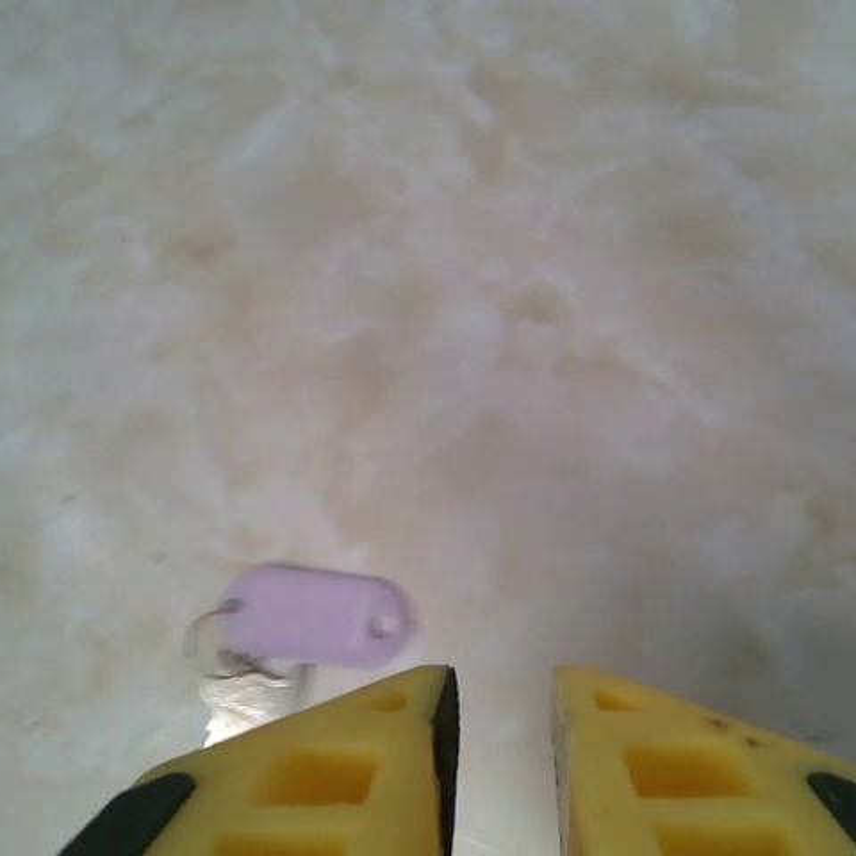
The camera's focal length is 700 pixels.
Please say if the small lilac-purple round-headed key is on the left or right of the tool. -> left
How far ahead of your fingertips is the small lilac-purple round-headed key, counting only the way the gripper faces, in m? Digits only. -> 0.073
